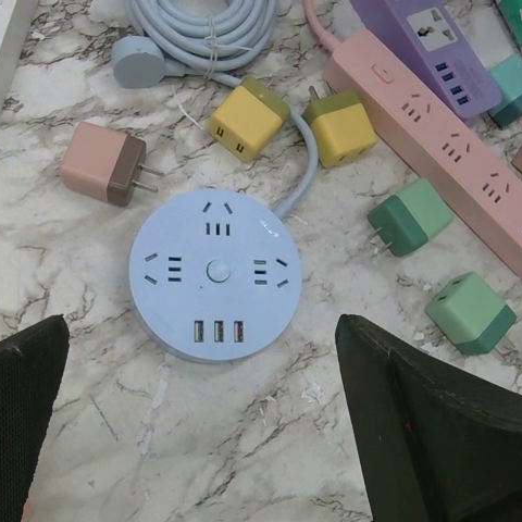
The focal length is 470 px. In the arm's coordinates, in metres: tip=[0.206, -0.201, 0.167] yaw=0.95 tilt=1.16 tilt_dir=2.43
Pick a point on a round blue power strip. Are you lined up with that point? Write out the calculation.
Round blue power strip: at (215, 260)
Where the gripper would land if lowered vertically: (164, 362)
Error right in the picture ≈ 0.027 m
Error up in the picture ≈ 0.060 m
Picture right, in the arm's axes = (cos(yaw), sin(yaw)) = (cos(0.95), sin(0.95)) = (0.582, 0.813)
Picture up, in the arm's axes = (-sin(yaw), cos(yaw)) = (-0.813, 0.582)
Move = error right * picture right + error up * picture up = 0.027 * (0.582, 0.813) + 0.060 * (-0.813, 0.582) = (-0.033, 0.057) m
New position = tip + move = (0.206, -0.201) + (-0.033, 0.057) = (0.173, -0.144) m
Length of the move = sqrt((-0.033)^2 + 0.057^2) = 0.066 m
Lined up (within 0.02 m)? 0.066 >= 0.02, so no
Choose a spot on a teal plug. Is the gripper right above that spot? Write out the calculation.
Teal plug: at (469, 310)
Where the gripper would land if lowered vertically: (164, 362)
Error right in the picture ≈ 0.204 m
Error up in the picture ≈ 0.034 m
Picture right, in the arm's axes = (cos(yaw), sin(yaw)) = (cos(0.95), sin(0.95)) = (0.582, 0.813)
Picture up, in the arm's axes = (-sin(yaw), cos(yaw)) = (-0.813, 0.582)
Move = error right * picture right + error up * picture up = 0.204 * (0.582, 0.813) + 0.034 * (-0.813, 0.582) = (0.091, 0.186) m
New position = tip + move = (0.206, -0.201) + (0.091, 0.186) = (0.297, -0.015) m
Length of the move = sqrt(0.091^2 + 0.186^2) = 0.207 m
Lined up (within 0.02 m)? 0.207 >= 0.02, so no
